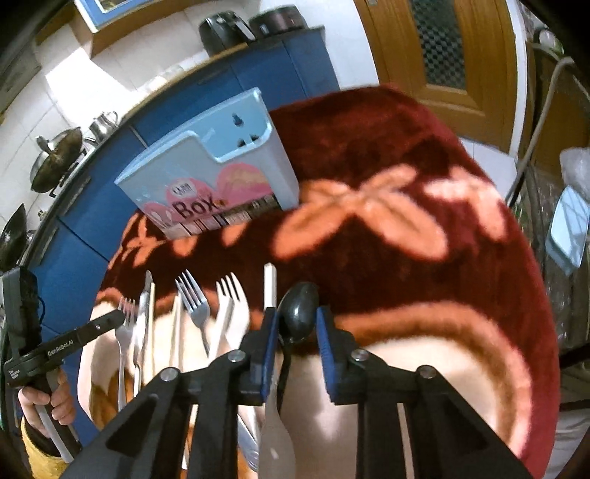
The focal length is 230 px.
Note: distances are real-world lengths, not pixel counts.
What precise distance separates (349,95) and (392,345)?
0.410 meters

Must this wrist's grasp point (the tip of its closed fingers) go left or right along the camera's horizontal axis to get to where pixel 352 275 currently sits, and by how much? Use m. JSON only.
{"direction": "right", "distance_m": 0.037}

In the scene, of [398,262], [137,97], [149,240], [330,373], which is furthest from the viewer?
[137,97]

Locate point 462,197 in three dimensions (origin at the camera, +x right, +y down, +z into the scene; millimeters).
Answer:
(141, -50, 148)

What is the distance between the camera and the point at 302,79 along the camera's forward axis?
0.955 m

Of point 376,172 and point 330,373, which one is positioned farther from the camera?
point 376,172

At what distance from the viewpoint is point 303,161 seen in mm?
255

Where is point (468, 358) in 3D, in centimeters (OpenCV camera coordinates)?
(10.1, 6.0, 9.2)

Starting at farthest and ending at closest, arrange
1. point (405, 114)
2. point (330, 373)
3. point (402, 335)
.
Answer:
point (405, 114) > point (402, 335) > point (330, 373)

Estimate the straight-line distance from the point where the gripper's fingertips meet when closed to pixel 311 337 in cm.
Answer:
1.9

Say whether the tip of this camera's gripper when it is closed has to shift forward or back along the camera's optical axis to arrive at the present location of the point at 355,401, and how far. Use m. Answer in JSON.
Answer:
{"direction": "back", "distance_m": 0.064}

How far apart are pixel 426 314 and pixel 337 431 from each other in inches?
3.44

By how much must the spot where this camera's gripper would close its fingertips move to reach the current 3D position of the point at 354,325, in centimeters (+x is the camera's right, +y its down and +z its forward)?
(3.5, 0.7, 0.2)

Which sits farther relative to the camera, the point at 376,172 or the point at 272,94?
the point at 272,94

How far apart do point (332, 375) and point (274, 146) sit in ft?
0.606

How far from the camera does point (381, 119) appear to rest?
24.4cm

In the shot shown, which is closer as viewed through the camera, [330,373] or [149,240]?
[330,373]

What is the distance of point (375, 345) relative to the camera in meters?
0.120

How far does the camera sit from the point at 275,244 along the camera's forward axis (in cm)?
19.3

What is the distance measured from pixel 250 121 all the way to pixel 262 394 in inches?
8.94

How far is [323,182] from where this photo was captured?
0.242 m

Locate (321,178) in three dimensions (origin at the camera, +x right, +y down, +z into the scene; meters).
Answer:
(0.029, -0.088, 0.245)

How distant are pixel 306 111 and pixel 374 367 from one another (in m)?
0.406

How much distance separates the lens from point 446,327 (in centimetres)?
10.8

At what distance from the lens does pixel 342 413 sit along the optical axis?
0.342 ft

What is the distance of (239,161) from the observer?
6.95 inches

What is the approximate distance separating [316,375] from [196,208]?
194 mm
